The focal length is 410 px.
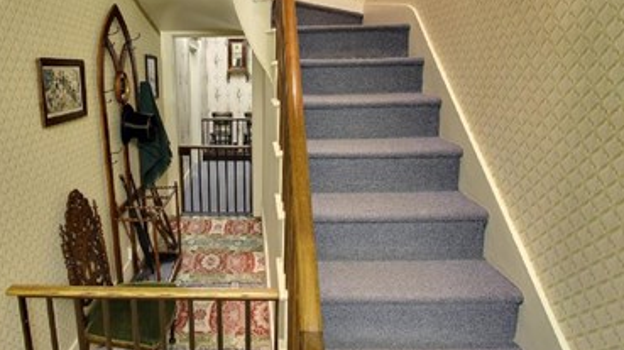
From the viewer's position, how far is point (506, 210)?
5.64 ft

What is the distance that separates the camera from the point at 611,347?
1.28 m

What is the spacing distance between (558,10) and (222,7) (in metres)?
2.40

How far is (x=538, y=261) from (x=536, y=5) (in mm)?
889

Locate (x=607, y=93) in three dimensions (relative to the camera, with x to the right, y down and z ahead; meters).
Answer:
(0.81, -0.23, 1.26)

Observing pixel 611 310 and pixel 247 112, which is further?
pixel 247 112

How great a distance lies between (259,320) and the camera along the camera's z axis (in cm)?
287

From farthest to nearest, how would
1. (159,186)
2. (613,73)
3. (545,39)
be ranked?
(159,186) > (545,39) > (613,73)

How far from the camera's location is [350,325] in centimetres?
155

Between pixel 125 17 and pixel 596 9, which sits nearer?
pixel 596 9

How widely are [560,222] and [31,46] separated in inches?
85.2

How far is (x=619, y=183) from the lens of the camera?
1235mm

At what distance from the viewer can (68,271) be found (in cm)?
198

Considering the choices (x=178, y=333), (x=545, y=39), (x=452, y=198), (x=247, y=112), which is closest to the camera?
(x=545, y=39)

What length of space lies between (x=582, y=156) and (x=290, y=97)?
898mm

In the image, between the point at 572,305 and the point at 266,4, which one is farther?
the point at 266,4

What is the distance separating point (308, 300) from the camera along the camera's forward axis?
887 millimetres

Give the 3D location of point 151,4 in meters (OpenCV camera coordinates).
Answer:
(-1.38, -1.46, 3.26)

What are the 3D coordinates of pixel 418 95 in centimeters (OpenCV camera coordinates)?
(55, -44, 231)

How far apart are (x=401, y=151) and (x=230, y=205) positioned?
387 cm

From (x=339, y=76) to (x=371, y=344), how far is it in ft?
4.49

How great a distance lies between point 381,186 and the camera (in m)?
1.97

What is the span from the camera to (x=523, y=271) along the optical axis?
160 cm
